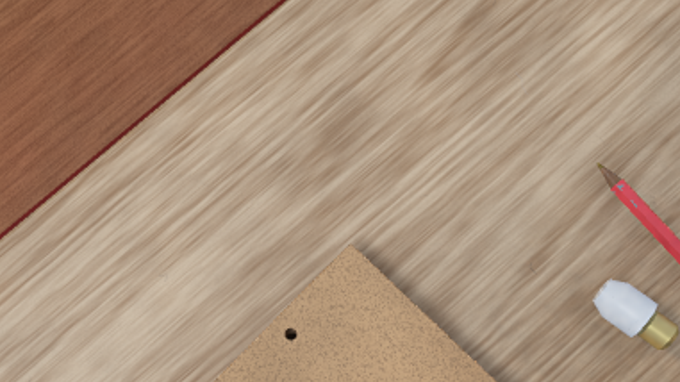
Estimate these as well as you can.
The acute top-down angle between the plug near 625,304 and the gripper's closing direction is 38°.
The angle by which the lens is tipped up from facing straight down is 14°.
